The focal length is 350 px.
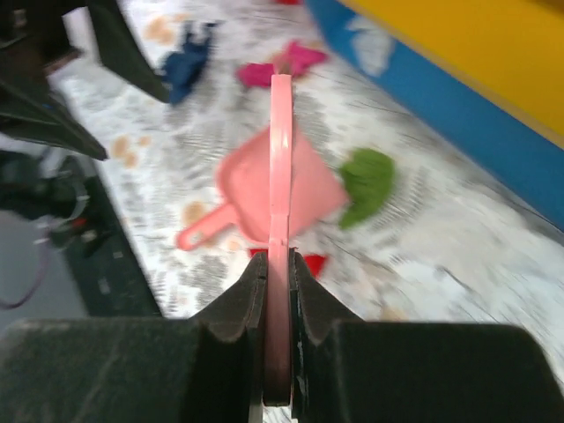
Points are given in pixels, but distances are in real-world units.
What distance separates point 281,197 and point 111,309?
472 mm

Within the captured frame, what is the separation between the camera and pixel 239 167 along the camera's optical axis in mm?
457

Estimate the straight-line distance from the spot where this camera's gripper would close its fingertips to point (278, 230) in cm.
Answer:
1.3

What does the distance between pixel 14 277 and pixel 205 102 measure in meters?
0.500

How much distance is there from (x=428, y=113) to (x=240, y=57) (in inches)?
11.26

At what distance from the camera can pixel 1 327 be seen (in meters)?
0.631

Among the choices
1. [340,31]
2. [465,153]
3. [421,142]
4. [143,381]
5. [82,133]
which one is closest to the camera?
[143,381]

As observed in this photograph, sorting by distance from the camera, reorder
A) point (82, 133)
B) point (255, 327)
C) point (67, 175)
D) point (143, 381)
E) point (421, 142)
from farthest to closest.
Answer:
point (67, 175) > point (421, 142) > point (82, 133) > point (255, 327) > point (143, 381)

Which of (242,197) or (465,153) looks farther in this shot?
(242,197)

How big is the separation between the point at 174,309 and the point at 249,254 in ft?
0.448

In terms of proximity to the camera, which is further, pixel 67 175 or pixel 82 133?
pixel 67 175

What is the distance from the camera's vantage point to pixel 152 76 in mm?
296

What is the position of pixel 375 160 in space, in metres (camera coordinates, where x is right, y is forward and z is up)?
(0.101, 0.374, 0.059)

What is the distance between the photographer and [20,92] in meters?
0.225

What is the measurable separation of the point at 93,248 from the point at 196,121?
26.8cm

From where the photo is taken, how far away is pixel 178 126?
532mm

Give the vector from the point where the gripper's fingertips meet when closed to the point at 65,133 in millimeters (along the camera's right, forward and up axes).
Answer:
(-157, 101, 79)

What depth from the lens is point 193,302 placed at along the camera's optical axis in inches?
17.98

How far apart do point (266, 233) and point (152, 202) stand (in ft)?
0.679

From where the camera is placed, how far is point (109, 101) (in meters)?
0.620

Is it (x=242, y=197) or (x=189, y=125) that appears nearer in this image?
(x=242, y=197)

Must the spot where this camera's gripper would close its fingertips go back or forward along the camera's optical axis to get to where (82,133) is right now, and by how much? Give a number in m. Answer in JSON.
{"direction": "forward", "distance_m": 0.100}

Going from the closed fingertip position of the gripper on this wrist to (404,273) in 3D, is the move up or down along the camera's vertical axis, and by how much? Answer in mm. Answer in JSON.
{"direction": "down", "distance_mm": 40}

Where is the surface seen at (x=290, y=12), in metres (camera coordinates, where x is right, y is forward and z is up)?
(0.011, 0.480, 0.283)

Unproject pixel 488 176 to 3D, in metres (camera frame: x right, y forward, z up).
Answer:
(0.201, 0.334, 0.038)

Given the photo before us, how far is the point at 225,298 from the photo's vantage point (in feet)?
0.303

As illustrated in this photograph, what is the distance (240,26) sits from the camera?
0.516 meters
